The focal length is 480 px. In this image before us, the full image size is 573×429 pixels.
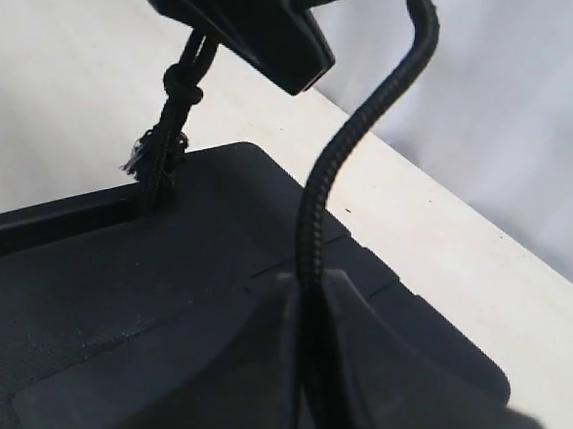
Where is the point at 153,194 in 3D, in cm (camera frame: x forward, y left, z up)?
(24.0, 6.6, 1.0)

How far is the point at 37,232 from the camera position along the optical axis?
23.1 centimetres

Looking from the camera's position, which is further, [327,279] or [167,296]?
[167,296]

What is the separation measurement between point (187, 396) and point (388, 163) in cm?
47.3

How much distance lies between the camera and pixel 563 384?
335 millimetres

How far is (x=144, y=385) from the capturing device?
17.3 centimetres

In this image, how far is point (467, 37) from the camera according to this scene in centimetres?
46.3

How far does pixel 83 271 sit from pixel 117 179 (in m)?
0.161

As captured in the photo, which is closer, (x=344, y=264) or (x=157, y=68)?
(x=344, y=264)

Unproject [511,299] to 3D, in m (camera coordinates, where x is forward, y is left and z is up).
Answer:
(0.393, -0.181, -0.069)

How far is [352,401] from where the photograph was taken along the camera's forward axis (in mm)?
63

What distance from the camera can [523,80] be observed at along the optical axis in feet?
1.428

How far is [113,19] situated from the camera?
0.573 meters

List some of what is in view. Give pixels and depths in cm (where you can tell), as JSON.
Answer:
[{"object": "single strand", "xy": [315, 201]}, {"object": "frayed knot", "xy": [155, 150], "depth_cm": 24.0}]

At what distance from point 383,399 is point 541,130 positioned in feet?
1.451

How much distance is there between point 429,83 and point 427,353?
0.358m

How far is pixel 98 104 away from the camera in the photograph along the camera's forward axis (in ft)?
1.376

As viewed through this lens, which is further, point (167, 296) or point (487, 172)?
point (487, 172)
